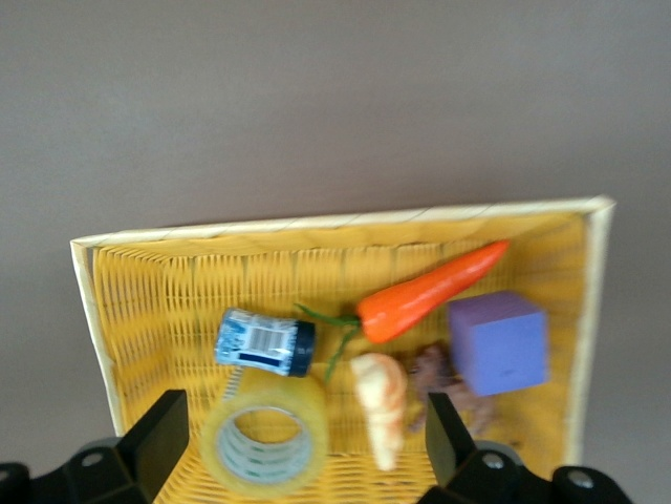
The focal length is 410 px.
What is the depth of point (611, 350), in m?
0.391
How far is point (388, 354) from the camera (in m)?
0.376
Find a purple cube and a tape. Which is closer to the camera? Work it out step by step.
Purple cube: at (500, 341), depth ~ 31.7 cm
Tape: at (264, 443), depth ~ 40.6 cm
Compare the depths: 31.7 < 40.6
Closer to the camera: purple cube
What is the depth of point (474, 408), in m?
0.368
